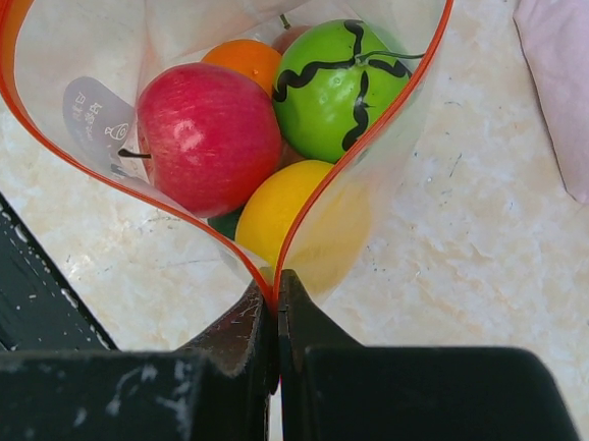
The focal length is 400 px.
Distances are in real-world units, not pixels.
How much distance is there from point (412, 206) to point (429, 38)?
15.1 cm

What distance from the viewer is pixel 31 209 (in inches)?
12.41

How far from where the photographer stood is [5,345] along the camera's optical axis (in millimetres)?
312

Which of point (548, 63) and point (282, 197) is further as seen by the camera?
point (548, 63)

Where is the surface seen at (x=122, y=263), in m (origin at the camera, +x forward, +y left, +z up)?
(0.326, 0.141, -0.035)

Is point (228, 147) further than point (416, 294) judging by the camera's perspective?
No

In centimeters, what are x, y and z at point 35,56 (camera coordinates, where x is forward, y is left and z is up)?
(31.2, 20.8, 13.2)

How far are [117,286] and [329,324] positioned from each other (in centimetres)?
28.4

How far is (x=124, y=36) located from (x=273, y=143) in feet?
0.68

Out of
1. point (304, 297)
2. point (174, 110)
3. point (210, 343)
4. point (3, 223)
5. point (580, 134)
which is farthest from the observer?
point (580, 134)

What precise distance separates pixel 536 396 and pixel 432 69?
0.36 m

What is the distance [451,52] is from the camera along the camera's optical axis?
35.8cm

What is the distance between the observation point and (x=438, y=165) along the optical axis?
35.9 centimetres

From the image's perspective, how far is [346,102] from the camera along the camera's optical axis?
202 mm

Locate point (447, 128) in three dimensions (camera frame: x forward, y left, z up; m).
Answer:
(0.359, -0.138, 0.083)

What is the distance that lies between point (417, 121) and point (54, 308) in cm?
34.2

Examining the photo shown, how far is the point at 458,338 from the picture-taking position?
1.203ft

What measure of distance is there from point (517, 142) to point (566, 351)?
20.5cm

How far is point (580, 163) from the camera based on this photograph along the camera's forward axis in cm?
34.3

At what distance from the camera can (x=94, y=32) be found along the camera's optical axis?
1.042 ft

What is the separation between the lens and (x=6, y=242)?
31.2 centimetres

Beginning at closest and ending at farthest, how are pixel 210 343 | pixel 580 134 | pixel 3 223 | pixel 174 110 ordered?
1. pixel 210 343
2. pixel 174 110
3. pixel 3 223
4. pixel 580 134

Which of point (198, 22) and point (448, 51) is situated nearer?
point (198, 22)
